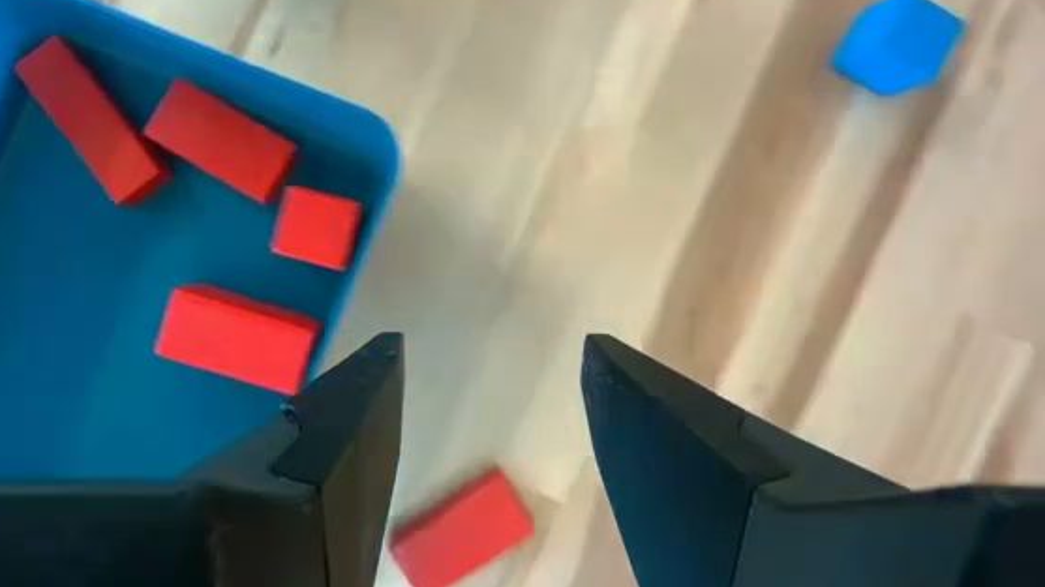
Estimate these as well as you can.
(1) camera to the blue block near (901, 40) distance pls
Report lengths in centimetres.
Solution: 25.3 centimetres from the camera.
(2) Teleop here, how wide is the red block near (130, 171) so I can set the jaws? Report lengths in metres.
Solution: Just about 0.023 metres.
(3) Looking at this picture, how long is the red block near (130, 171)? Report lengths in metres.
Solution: That's around 0.077 metres.
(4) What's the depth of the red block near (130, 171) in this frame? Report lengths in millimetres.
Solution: Maybe 258 millimetres.
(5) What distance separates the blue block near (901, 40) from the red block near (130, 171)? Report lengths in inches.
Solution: It's about 13.1 inches.
